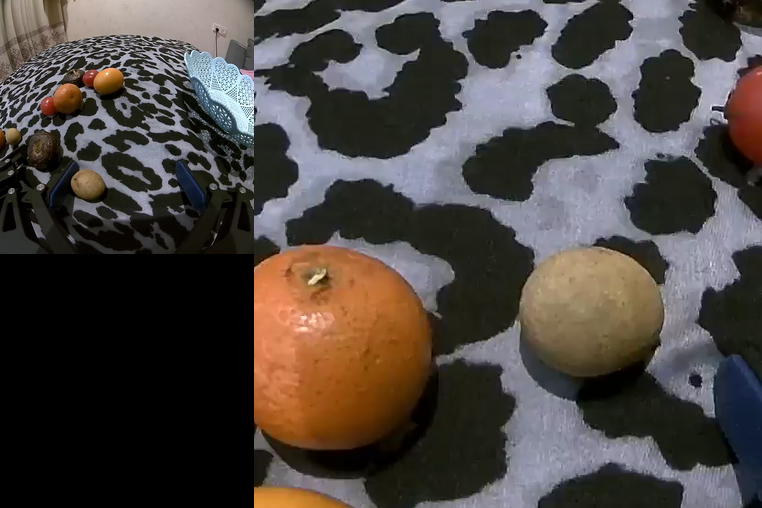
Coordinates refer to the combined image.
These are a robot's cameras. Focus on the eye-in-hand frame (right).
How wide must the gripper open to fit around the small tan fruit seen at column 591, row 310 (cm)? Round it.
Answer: about 3 centimeters
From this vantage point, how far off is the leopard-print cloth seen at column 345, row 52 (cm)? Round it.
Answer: about 17 centimeters
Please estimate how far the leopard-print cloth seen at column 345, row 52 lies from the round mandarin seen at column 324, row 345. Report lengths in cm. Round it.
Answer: about 11 centimeters
